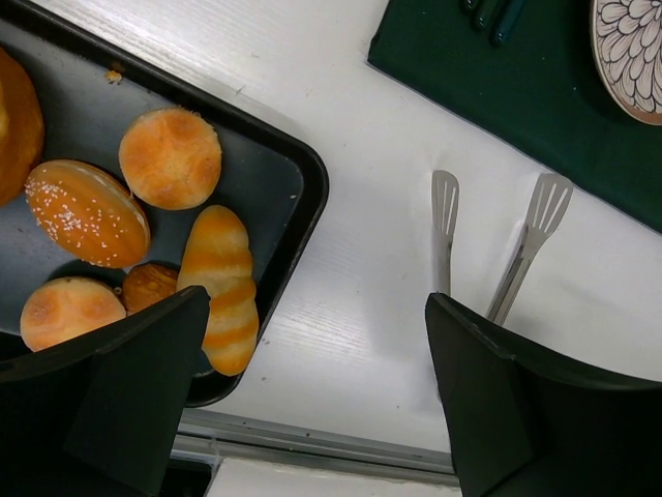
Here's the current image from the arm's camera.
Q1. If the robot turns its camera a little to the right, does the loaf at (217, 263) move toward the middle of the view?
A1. no

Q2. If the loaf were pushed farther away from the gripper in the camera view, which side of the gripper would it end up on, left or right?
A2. left

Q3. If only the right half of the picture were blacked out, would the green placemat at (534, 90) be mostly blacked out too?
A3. yes

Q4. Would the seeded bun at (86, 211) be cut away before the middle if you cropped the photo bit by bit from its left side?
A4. yes

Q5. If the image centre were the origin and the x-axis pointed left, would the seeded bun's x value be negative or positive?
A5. positive

